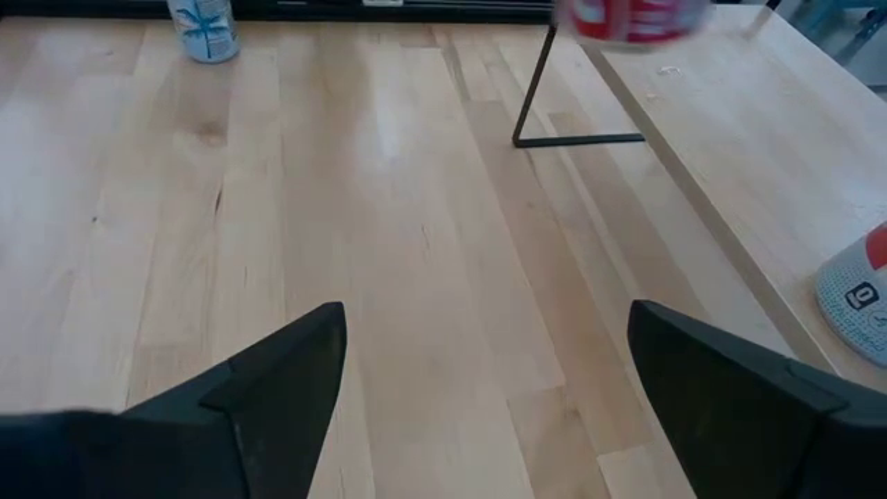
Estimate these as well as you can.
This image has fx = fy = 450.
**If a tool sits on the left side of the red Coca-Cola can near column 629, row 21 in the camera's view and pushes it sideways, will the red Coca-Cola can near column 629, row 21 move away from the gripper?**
yes

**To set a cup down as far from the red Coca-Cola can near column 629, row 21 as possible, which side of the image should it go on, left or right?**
left

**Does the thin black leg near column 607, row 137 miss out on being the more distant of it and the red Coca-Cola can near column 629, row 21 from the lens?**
no

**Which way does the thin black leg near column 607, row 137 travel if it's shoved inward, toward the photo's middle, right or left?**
left

